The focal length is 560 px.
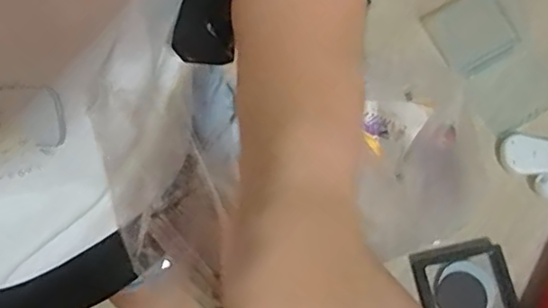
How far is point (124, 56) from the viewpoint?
0.252 m

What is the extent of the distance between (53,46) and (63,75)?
19 millimetres

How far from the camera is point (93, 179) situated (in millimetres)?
315

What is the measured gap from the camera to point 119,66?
0.255m

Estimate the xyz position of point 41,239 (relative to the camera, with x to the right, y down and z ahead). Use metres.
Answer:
(-0.132, 0.048, 0.328)

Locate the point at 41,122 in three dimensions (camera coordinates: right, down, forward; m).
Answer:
(-0.114, -0.016, 0.280)

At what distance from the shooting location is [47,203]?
32.2 centimetres

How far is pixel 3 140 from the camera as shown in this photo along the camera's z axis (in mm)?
278

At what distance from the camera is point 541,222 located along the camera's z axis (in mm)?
587

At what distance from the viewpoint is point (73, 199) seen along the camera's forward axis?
1.054 feet

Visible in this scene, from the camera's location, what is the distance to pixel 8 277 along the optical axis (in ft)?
1.090

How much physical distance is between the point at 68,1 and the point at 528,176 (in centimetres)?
53.2

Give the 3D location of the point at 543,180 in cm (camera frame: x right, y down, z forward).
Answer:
(28.9, 2.8, 59.0)

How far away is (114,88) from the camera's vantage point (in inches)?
10.44
